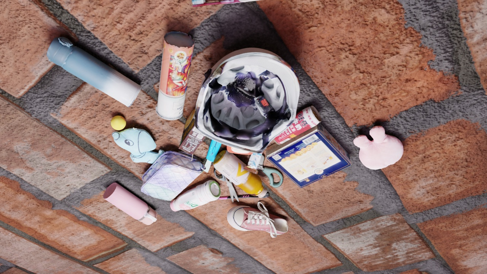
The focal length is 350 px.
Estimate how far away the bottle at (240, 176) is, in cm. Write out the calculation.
Edge pixels: (216, 156), (265, 194)
True size across the view: about 19.2 cm
Size in pixels = sqrt((265 - 216)^2 + (194 - 156)^2) = 62 px
Distance from the camera = focal length * true size / size in pixels = 350 * 19.2 / 62 = 108.4 cm
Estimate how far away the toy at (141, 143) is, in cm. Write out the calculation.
Edge pixels: (122, 130), (153, 163)
True size across the view: about 13.2 cm
Size in pixels = sqrt((153 - 122)^2 + (163 - 130)^2) = 45 px
Distance from the camera = focal length * true size / size in pixels = 350 * 13.2 / 45 = 102.7 cm
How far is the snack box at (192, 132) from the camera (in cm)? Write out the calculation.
Edge pixels: (194, 109), (184, 151)
True size across the view: about 11.5 cm
Size in pixels = sqrt((194 - 184)^2 + (151 - 109)^2) = 43 px
Distance from the camera = focal length * true size / size in pixels = 350 * 11.5 / 43 = 93.6 cm
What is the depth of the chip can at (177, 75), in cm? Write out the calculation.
Edge pixels: (180, 31), (170, 120)
True size across the view: about 21.5 cm
Size in pixels = sqrt((180 - 170)^2 + (120 - 31)^2) = 90 px
Distance from the camera = focal length * true size / size in pixels = 350 * 21.5 / 90 = 83.6 cm
